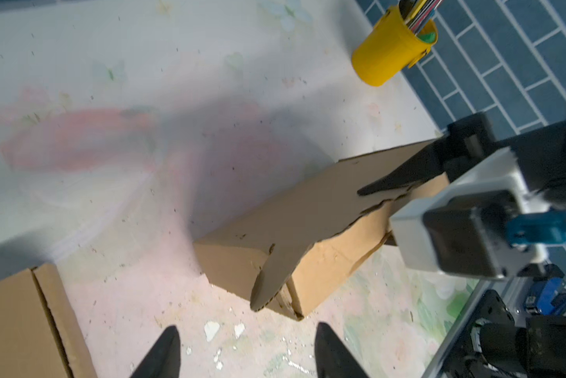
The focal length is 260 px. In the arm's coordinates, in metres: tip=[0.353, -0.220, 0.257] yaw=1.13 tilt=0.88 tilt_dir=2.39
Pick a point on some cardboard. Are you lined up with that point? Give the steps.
Cardboard: pixel (1, 343)
Where the gripper would land if it went straight down: (168, 303)
Offset right in the picture ≈ -0.135 m
Offset up in the picture ≈ -0.023 m
Picture right, in the arm's axes = (cos(yaw), sin(yaw)) = (cos(1.13), sin(1.13)) = (0.427, 0.904)
Picture up, in the arm's axes = (-sin(yaw), cos(yaw)) = (-0.904, 0.427)
Move = offset right × picture right + offset up × picture up = -0.135 × (0.427, 0.904) + (-0.023) × (-0.904, 0.427) = (-0.037, -0.132) m
New position = tip + move = (0.353, -0.220) + (-0.037, -0.132) = (0.316, -0.352) m
Length of the move = √((-0.037)² + (-0.132)²) = 0.137 m
Lined up (within 0.02 m)? 0.137 ≥ 0.02, so no
